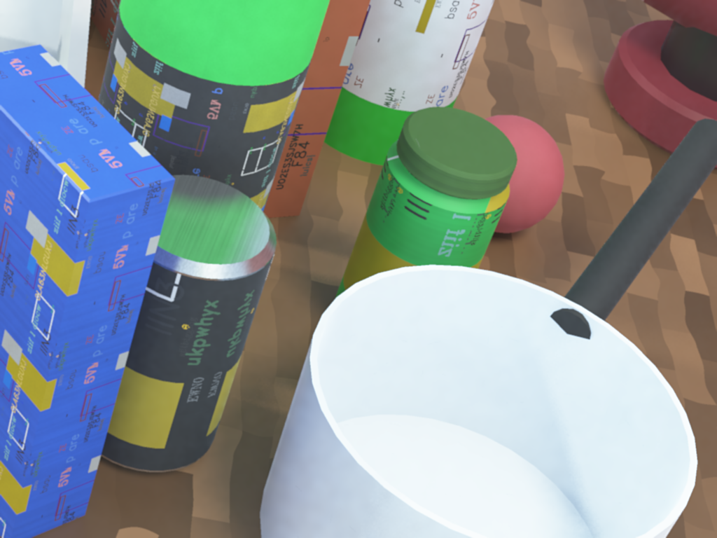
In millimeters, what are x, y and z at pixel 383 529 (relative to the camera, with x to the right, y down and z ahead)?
(10, 101, 649)

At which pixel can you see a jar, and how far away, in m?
(435,195), 0.784 m

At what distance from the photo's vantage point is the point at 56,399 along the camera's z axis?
2.103 ft

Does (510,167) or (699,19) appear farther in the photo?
(699,19)

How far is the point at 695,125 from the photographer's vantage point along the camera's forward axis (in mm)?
874

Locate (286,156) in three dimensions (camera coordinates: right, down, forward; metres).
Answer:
(-0.038, -0.059, 0.883)

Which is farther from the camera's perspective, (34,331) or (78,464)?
(78,464)

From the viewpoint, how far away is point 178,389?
70.6cm

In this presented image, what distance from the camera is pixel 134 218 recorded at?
1.970 ft

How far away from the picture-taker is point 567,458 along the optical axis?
0.794 metres

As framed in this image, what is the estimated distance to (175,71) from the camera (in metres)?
0.710

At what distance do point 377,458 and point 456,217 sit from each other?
0.390 feet

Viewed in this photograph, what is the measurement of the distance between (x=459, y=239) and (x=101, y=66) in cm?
28.8

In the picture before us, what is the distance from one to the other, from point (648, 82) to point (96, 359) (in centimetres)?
54.4

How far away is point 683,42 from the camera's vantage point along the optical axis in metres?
1.081

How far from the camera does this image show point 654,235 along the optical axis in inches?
31.85

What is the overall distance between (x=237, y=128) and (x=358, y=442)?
164mm

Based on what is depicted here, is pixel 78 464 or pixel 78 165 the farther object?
pixel 78 464
